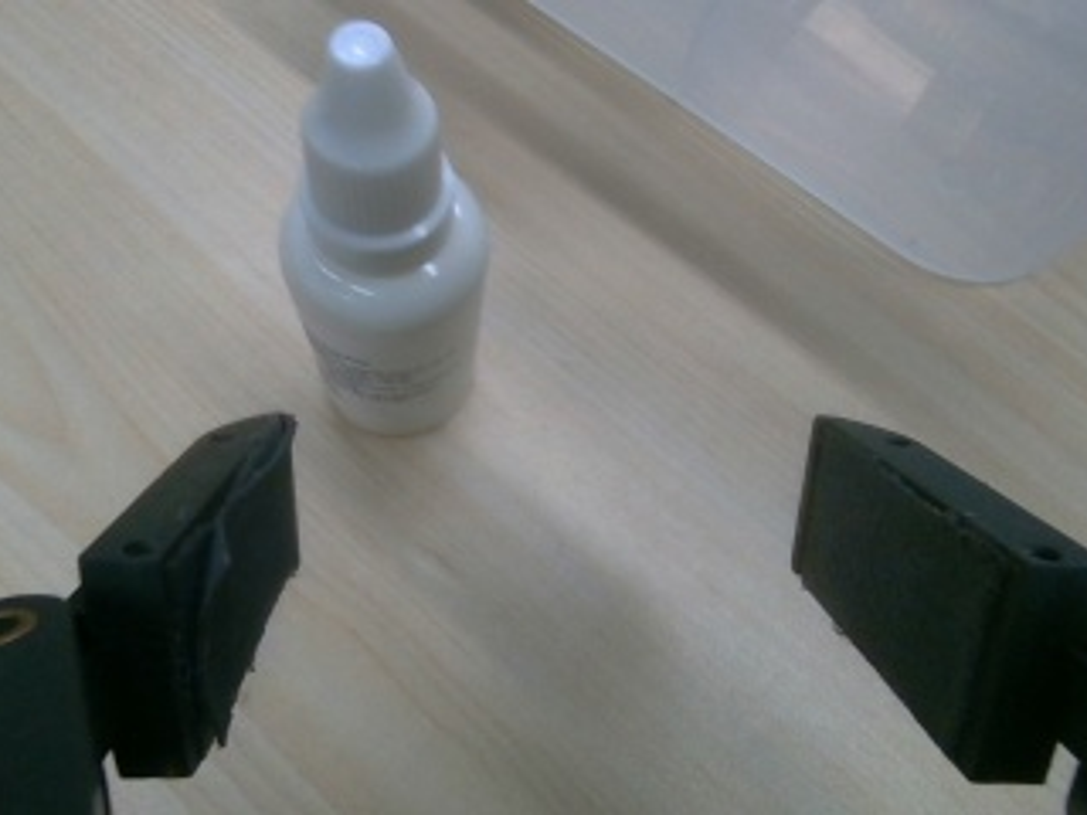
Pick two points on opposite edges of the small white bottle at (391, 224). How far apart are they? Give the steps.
Actual span ~ 2.8 cm
Opposite edges: (284, 266), (471, 194)
Apparent span = sqrt((471 - 284)**2 + (266 - 194)**2) = 200 px
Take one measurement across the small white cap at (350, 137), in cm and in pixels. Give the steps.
Actual span ~ 1.5 cm
Opposite edges: (304, 137), (436, 137)
Apparent span = 436 - 304 = 132 px
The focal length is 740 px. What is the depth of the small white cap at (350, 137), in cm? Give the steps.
Depth = focal length * actual span / apparent span = 740 * 1.5 / 132 = 8.4 cm
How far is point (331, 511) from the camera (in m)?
0.145
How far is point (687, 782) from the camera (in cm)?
13.2
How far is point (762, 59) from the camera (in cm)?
18.7
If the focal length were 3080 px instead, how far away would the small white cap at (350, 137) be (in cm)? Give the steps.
Depth = focal length * actual span / apparent span = 3080 * 1.5 / 132 = 35.0 cm
